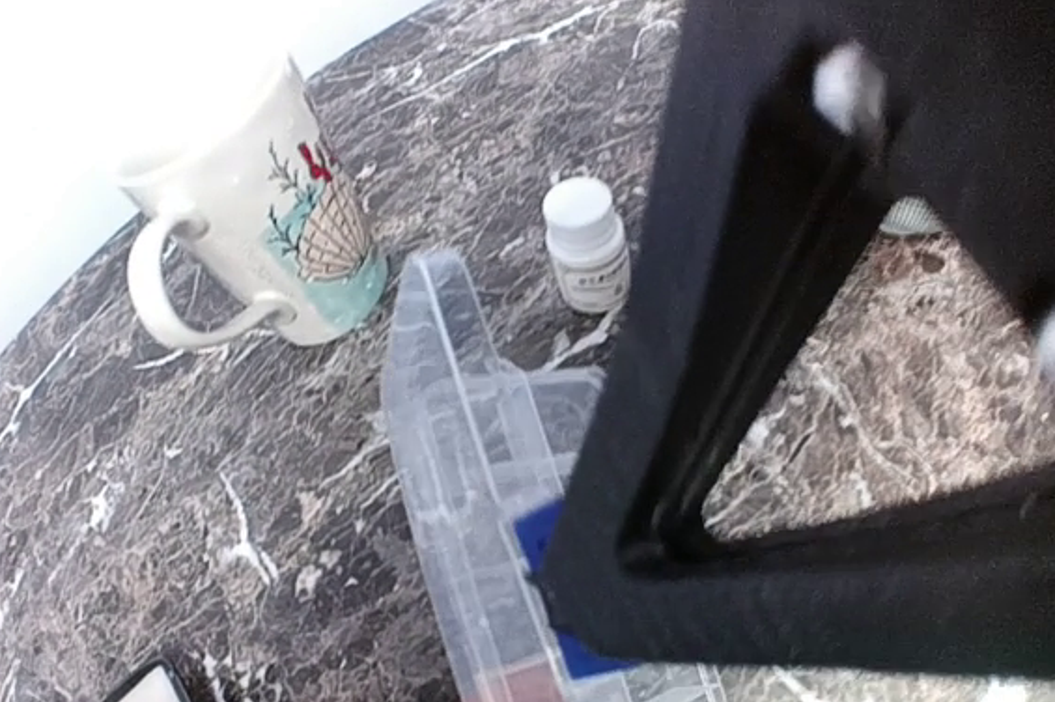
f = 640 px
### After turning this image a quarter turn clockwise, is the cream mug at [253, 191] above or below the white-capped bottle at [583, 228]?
above

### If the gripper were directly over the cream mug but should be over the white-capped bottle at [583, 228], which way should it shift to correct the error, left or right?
right

